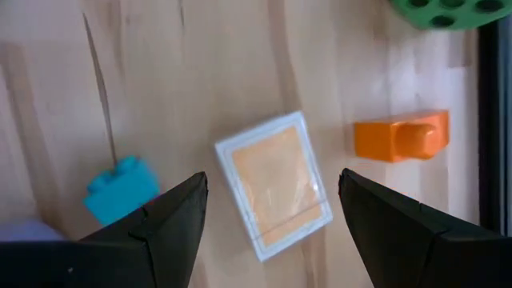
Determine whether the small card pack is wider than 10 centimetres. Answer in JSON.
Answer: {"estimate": false}
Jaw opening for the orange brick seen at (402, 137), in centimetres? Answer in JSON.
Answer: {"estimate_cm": 3.2}
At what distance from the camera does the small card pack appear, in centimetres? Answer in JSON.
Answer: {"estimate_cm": 18.8}
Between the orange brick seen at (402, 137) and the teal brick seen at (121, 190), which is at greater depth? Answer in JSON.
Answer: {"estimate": "orange brick"}
